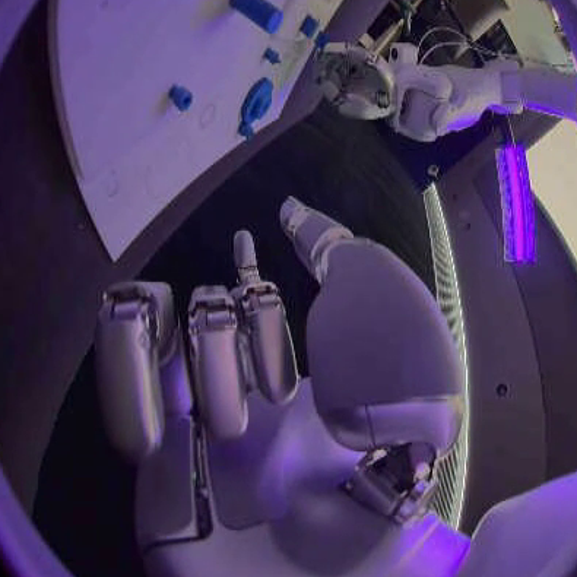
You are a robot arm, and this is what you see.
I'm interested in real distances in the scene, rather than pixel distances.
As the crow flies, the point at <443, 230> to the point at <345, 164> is 134 centimetres.
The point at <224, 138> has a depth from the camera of 24 centimetres.
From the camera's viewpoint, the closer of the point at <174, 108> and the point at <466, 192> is the point at <174, 108>.
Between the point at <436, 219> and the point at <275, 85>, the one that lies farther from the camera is the point at <436, 219>.
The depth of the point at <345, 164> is 137 centimetres.
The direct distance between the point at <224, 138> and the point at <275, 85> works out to 12 centimetres.
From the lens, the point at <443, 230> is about 170 centimetres away.
